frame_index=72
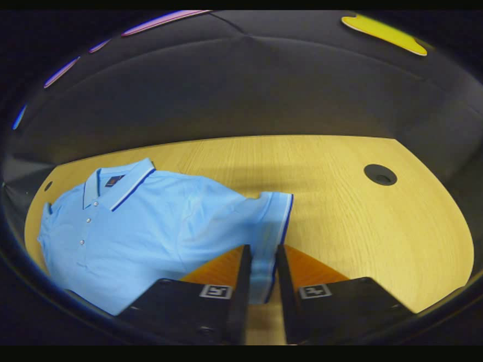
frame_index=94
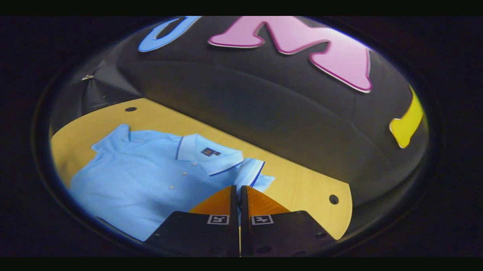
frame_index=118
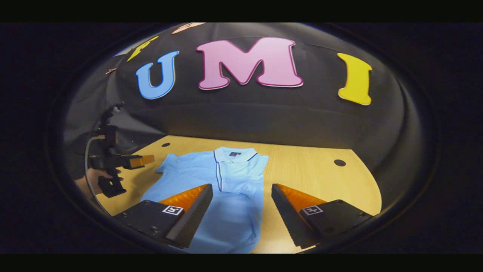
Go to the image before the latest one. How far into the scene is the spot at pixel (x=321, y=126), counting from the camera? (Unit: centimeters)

24.9cm

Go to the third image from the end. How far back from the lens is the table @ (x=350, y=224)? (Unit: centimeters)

14.0cm

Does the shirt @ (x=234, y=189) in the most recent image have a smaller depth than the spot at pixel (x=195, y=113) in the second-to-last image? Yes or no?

yes

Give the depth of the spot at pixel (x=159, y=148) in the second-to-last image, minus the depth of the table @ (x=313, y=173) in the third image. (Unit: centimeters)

-9.0cm

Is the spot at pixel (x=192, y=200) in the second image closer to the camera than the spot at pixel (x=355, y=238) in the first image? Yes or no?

no

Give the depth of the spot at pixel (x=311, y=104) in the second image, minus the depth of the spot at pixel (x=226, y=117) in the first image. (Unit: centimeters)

-5.4cm

